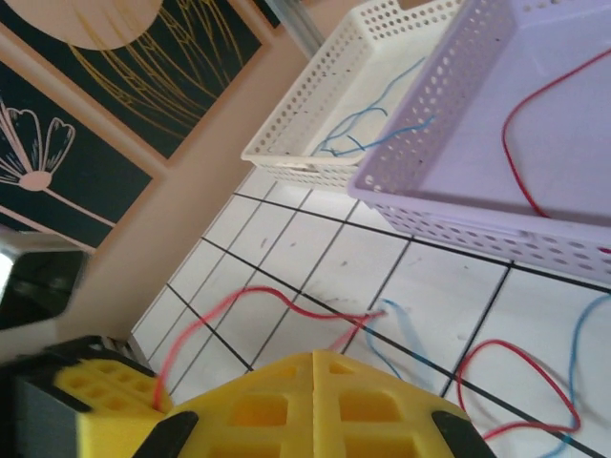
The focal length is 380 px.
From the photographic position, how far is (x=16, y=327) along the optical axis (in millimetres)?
180

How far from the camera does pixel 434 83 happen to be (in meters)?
0.40

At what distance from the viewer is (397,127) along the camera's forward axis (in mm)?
376

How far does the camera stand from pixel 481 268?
315mm

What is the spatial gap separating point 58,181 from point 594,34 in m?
0.73

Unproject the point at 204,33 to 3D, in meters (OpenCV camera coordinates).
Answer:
(-0.186, -0.369, 0.694)

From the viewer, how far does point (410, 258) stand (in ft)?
1.20

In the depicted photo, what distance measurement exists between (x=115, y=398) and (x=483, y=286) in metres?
0.27

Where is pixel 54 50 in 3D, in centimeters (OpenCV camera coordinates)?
(-38.1, -27.8, 56.8)

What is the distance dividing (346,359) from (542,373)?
0.23 metres

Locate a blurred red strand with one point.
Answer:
(281,295)

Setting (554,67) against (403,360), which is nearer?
(403,360)

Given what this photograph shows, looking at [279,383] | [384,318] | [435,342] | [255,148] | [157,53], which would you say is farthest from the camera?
[157,53]

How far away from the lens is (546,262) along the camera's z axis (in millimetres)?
271

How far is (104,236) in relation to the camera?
0.65 m

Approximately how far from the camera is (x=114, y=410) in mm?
168

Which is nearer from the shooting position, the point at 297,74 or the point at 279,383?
the point at 279,383

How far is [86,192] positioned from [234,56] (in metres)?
0.38
